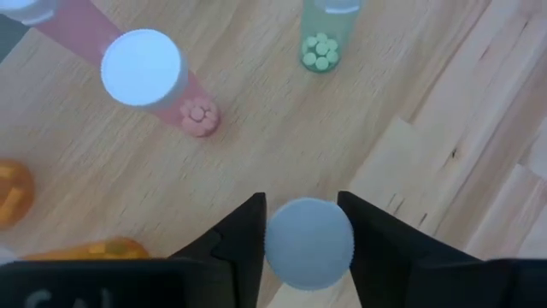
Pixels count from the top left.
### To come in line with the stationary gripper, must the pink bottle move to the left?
Nope.

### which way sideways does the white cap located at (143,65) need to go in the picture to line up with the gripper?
Right.

